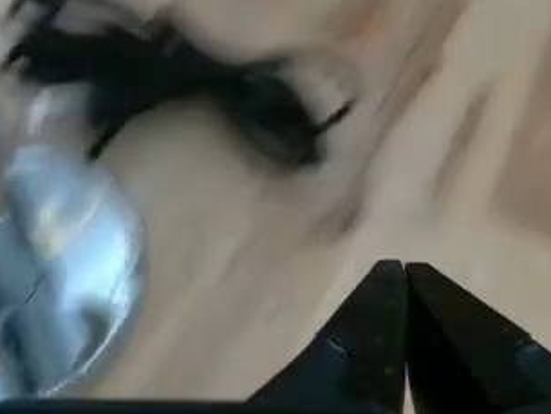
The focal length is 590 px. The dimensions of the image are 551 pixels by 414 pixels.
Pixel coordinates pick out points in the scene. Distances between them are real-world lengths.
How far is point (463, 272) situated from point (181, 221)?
0.11m

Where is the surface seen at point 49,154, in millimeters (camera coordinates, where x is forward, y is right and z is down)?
(231, -85, -20)

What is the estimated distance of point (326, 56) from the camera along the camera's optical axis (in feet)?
0.93

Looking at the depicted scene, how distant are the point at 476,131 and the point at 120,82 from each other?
162 mm

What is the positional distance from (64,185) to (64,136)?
0.03m

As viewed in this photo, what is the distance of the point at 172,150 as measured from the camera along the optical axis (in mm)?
241

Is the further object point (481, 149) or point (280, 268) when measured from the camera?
point (481, 149)

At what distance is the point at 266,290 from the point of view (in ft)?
0.69

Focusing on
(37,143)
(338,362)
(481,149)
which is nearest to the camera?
(338,362)

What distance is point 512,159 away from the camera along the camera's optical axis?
0.26 meters

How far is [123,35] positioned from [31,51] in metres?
0.04

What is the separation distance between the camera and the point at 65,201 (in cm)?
21.4

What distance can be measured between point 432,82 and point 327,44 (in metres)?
0.06

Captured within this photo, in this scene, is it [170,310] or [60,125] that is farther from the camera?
[60,125]

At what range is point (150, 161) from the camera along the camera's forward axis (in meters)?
0.24

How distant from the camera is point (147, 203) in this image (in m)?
0.23

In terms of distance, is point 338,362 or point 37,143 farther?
point 37,143

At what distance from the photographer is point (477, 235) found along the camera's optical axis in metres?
0.24

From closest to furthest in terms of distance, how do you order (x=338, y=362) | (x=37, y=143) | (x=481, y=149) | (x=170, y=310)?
(x=338, y=362), (x=170, y=310), (x=37, y=143), (x=481, y=149)

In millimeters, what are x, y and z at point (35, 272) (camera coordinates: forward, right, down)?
(203, -79, 21)

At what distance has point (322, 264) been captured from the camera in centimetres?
22.0

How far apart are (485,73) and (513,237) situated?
0.10m

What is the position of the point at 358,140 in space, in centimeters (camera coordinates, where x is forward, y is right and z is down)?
(25.7, 3.7, -3.0)
